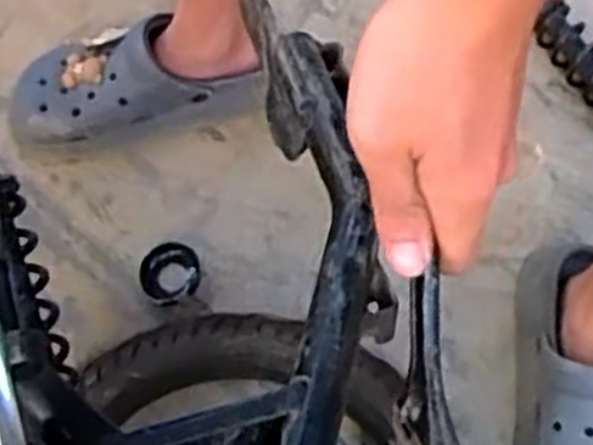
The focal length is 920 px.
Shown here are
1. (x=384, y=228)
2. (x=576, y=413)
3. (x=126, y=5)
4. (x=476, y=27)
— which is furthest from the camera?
(x=126, y=5)

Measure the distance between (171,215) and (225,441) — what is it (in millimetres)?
453

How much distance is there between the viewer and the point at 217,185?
2.779 feet

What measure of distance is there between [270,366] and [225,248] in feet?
0.42

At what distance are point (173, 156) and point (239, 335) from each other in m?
0.21

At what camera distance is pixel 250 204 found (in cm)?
84.3

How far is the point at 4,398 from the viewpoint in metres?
0.33

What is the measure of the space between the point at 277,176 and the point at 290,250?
2.92 inches

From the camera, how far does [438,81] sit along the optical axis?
319 mm

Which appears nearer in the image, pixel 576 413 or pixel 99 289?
pixel 576 413

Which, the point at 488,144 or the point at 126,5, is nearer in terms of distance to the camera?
the point at 488,144

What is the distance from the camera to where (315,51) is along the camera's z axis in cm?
49.0

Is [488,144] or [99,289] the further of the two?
[99,289]

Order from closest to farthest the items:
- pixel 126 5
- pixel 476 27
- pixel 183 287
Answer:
pixel 476 27 → pixel 183 287 → pixel 126 5

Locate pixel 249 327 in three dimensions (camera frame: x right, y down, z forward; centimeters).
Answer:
(-3.8, 8.3, 72.9)

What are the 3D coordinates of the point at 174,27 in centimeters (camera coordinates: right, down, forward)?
(-10.7, -17.1, 79.9)

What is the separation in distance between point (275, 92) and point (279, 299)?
0.32m

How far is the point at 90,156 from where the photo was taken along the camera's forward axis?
2.730 feet

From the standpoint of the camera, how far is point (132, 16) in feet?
3.05

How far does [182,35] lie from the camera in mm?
792

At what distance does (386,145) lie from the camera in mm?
328

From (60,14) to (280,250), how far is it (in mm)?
339

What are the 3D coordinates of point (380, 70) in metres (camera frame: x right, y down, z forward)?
(0.029, -0.054, 0.325)
